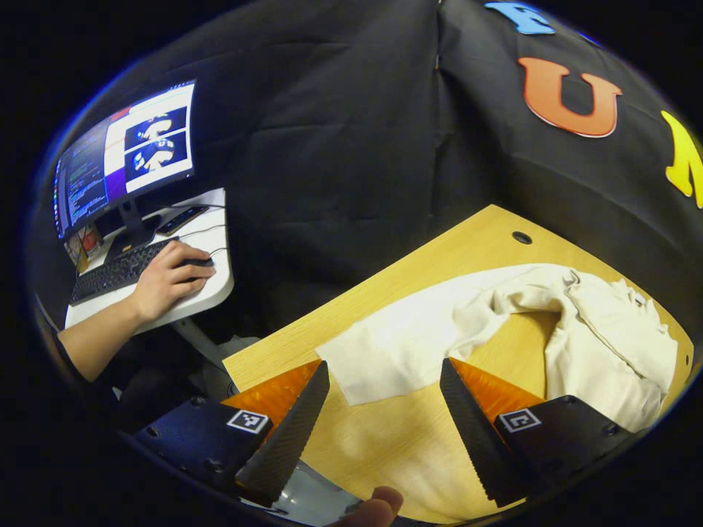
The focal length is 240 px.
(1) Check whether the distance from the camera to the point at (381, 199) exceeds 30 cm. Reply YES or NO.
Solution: YES
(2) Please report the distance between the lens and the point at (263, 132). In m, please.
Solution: 0.550 m
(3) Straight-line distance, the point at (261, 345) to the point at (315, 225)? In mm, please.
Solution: 595 mm
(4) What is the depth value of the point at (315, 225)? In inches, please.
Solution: 30.9 in
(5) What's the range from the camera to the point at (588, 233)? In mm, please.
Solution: 367 mm
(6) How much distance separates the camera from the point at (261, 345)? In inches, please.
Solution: 9.7 in
